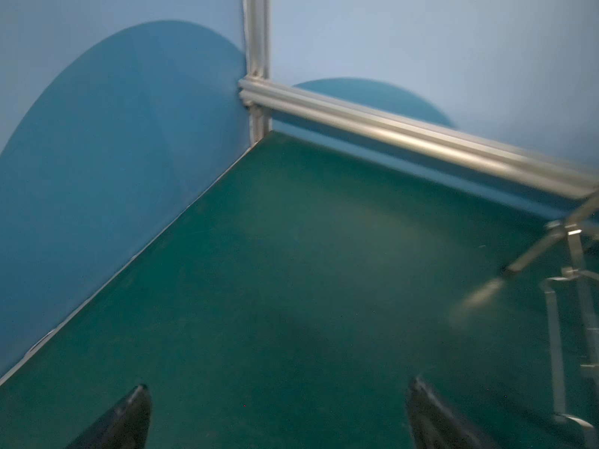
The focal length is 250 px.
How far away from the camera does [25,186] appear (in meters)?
0.226

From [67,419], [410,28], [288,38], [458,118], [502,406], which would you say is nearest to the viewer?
[67,419]

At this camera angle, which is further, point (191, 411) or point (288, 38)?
point (288, 38)

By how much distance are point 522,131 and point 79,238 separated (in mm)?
600

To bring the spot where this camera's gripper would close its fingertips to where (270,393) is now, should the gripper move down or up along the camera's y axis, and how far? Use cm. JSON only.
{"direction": "down", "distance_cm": 9.7}

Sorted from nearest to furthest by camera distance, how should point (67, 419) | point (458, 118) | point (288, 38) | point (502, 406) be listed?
point (67, 419)
point (502, 406)
point (458, 118)
point (288, 38)

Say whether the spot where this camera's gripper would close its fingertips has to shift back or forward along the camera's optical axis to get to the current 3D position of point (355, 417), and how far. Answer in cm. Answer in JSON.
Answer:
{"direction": "forward", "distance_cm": 14.1}

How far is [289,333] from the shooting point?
0.274 meters

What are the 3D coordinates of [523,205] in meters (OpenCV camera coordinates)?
(0.348, -0.025, 0.434)

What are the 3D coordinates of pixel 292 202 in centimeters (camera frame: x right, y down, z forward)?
(-1.4, -3.0, 41.3)

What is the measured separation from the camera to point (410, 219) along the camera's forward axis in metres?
0.410

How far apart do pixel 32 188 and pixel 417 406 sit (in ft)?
1.160

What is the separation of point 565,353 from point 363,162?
1.183 ft

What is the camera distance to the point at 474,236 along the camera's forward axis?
15.70 inches

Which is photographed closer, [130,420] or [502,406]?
[130,420]

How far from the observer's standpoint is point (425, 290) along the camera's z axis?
328mm

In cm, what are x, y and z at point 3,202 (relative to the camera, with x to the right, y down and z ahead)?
(-28.0, -2.0, 21.4)

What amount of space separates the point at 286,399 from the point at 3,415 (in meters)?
0.270

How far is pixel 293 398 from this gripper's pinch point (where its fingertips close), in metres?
0.177

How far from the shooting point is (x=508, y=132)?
0.402m

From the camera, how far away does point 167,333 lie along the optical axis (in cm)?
26.0

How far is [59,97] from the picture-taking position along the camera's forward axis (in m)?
0.238

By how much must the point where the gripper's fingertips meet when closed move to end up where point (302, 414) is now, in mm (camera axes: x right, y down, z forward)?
(12, 110, 138)

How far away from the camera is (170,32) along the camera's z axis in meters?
0.333

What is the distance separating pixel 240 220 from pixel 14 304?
269 millimetres

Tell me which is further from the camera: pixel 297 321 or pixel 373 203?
pixel 373 203

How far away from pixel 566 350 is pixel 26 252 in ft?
1.945
